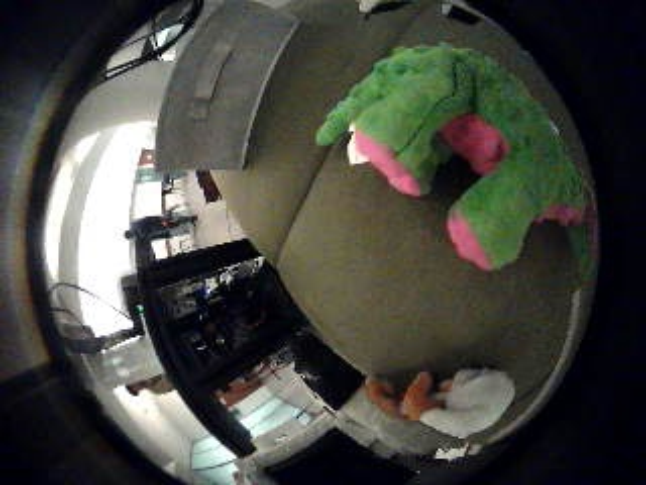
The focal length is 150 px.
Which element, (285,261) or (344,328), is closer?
(344,328)

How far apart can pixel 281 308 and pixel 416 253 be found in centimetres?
49.6

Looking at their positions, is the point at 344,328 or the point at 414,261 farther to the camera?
the point at 344,328

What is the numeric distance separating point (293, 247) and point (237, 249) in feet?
0.76

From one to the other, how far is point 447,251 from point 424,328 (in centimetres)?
8.6

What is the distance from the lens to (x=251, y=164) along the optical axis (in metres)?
0.26

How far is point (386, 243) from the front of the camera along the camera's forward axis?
0.467 feet

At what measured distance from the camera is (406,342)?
5.51 inches

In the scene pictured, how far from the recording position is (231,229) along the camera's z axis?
4.904ft

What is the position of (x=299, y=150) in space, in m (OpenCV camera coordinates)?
(-0.026, -0.118, 0.184)

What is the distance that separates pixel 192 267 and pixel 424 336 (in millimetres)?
436

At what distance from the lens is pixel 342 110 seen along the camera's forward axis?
0.10 m

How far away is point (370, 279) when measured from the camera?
0.524 ft

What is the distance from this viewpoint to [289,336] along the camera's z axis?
0.949ft

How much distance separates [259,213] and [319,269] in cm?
16.1

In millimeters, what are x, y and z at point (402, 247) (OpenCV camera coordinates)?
(78, 8, 132)

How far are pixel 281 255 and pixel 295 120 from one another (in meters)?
0.21

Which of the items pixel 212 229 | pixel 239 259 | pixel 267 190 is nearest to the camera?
pixel 267 190

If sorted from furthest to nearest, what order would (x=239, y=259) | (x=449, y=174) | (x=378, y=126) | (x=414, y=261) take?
1. (x=239, y=259)
2. (x=414, y=261)
3. (x=449, y=174)
4. (x=378, y=126)

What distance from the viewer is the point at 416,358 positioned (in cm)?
13.4

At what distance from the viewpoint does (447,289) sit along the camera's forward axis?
0.354ft

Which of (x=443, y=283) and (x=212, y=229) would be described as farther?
(x=212, y=229)

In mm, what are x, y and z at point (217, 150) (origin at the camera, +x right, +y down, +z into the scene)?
(-175, -151, 205)
